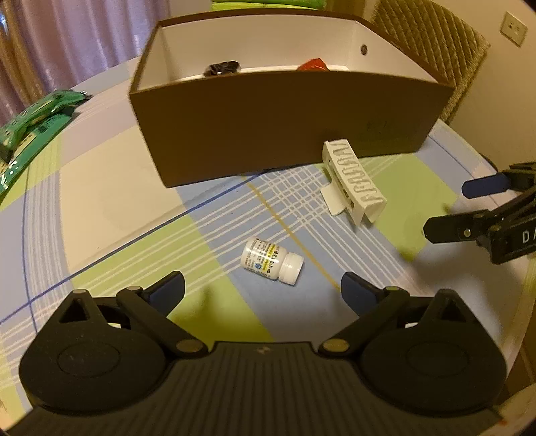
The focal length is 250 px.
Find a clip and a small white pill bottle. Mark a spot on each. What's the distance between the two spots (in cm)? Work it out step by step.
Clip: at (352, 191), depth ≈ 20.1 cm
Small white pill bottle: at (263, 258), depth ≈ 18.8 cm
Difference in the image plane ≈ 9.1 cm
Depth difference = 20.1 - 18.8 = 1.3 cm
Total distance = √(difference in the image plane² + depth difference²) = √(9.1² + 1.3²) = 9.2 cm
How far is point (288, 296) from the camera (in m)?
0.195
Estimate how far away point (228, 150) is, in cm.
22.2
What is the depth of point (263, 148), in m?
0.231
